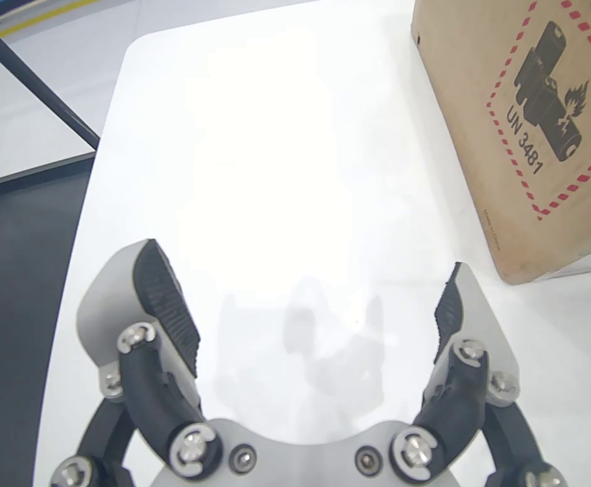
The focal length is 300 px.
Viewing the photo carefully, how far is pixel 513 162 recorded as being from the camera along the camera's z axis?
181 mm

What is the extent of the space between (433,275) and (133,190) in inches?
11.44

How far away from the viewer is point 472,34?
20.2cm

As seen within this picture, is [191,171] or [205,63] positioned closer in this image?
[191,171]

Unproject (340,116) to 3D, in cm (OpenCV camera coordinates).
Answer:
(4.6, -12.8, 30.2)

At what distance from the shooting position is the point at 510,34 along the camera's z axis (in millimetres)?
161

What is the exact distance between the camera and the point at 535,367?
0.188 m

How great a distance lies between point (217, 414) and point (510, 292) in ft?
0.747

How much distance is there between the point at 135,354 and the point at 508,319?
0.231m

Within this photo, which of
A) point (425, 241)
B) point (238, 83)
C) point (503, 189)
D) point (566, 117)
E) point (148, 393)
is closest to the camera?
point (148, 393)

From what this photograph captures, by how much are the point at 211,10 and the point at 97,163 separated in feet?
5.324

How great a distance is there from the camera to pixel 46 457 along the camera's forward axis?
21.3cm

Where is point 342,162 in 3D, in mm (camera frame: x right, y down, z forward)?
(43, -75, 279)

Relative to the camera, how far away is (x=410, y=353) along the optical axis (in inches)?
8.00

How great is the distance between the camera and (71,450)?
8.37 inches

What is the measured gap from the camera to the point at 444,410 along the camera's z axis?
6.6cm

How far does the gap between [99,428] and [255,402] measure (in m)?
0.146

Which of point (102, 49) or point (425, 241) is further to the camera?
point (102, 49)

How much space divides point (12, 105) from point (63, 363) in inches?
72.94

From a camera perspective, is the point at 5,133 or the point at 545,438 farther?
the point at 5,133

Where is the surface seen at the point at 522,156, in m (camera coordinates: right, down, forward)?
(0.134, -0.052, 0.171)

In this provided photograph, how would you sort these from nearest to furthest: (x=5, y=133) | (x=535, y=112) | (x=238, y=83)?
(x=535, y=112) < (x=238, y=83) < (x=5, y=133)

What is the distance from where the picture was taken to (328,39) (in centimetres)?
35.0
